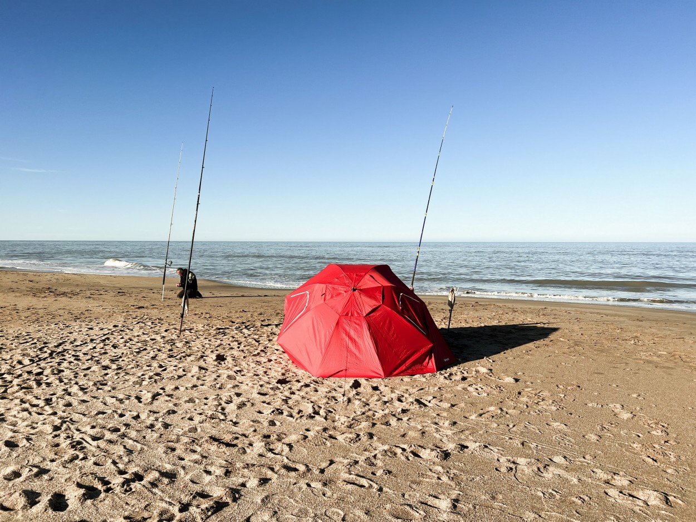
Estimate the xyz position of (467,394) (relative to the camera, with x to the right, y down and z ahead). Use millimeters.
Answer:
(1900, 2131, 6559)

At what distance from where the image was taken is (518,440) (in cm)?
506

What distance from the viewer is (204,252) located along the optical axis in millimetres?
67812

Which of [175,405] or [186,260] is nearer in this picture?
[175,405]

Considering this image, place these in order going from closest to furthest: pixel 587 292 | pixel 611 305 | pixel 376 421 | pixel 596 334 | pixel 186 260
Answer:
pixel 376 421
pixel 596 334
pixel 611 305
pixel 587 292
pixel 186 260

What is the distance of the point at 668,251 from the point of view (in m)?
72.4

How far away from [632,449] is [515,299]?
16645mm

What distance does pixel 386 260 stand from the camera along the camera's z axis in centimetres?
5394

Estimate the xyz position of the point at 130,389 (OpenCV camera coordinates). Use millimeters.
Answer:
(-3346, 1984, 6344)

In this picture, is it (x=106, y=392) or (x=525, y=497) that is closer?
(x=525, y=497)

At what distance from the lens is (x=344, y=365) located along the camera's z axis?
7.14m

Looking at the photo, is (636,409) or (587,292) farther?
(587,292)

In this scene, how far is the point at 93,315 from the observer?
1198 centimetres

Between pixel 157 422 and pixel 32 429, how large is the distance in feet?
4.54

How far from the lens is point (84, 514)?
3.51m

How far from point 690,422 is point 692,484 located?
195 cm

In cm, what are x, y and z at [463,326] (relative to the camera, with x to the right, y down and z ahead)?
(339, 192, 1209)

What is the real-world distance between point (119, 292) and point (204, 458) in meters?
15.3

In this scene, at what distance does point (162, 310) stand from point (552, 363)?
1121cm

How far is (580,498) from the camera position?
3943 millimetres

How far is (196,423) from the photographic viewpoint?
5.27m

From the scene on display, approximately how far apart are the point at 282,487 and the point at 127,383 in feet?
12.9

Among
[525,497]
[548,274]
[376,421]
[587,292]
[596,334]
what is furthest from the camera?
[548,274]
